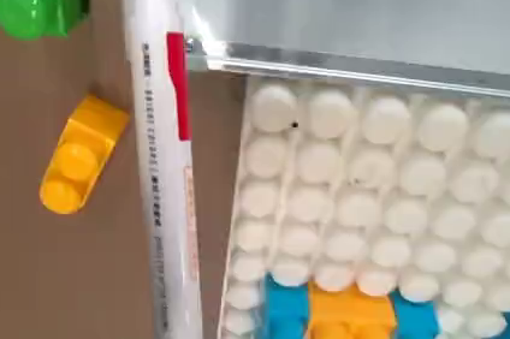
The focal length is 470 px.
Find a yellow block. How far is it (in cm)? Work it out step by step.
Pixel: (95, 126)
Endpoints: (50, 209), (107, 103)
Apparent size = sqrt((107 - 50)^2 + (209 - 103)^2) = 120 px
Physical size ≈ 7.7 cm
Distance from the camera = focal length * physical size / apparent size = 470 * 7.7 / 120 = 30.2 cm
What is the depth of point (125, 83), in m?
0.296
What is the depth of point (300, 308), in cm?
33.8
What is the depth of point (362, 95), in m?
0.254
